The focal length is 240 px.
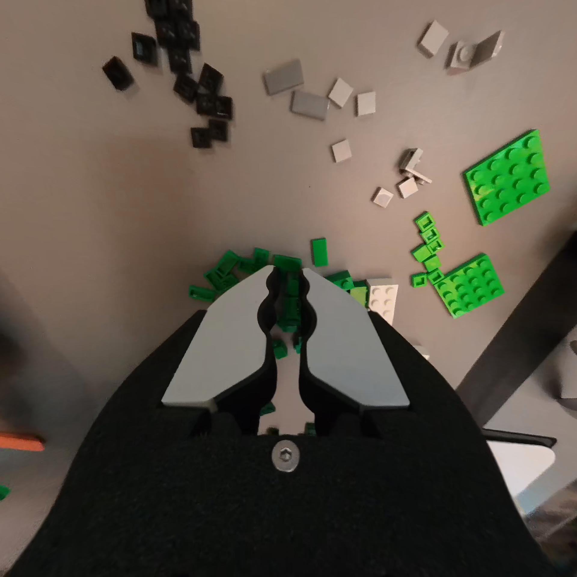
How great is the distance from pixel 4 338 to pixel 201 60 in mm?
223

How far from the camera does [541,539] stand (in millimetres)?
1982

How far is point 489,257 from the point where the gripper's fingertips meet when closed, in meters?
0.116

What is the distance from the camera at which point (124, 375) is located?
0.190m

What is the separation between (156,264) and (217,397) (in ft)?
0.367

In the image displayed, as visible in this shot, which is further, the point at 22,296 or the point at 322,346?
the point at 22,296

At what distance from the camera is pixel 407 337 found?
0.562 ft

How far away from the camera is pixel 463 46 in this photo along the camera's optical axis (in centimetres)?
9.8

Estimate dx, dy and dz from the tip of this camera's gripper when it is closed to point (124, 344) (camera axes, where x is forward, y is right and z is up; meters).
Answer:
(0.032, -0.119, -0.050)

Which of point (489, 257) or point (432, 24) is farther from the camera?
point (489, 257)

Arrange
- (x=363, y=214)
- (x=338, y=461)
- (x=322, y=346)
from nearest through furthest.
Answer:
(x=338, y=461)
(x=322, y=346)
(x=363, y=214)

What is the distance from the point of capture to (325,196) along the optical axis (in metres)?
0.128

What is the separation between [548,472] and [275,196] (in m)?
0.382

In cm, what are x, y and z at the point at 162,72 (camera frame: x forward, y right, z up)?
(10.5, -5.5, 9.4)

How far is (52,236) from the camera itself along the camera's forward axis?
0.139m

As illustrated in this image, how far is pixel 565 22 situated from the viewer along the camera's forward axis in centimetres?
9.7

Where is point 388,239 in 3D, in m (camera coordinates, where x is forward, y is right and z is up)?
(0.139, 0.057, 0.028)

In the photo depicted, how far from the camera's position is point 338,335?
8.4 cm

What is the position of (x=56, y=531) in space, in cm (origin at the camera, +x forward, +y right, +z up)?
(4.3, -4.1, -4.3)

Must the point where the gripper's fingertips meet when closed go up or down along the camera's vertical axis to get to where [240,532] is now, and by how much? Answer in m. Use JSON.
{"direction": "down", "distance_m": 0.050}

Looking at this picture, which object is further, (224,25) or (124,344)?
(124,344)

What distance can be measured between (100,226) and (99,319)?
68mm

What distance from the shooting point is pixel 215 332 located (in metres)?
0.084

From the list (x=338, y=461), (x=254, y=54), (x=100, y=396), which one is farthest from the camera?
(x=100, y=396)

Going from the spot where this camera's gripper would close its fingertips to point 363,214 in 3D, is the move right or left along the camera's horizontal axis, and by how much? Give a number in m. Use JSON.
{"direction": "right", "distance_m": 0.041}

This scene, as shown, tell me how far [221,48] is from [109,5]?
44 mm

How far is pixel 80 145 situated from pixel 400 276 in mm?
184
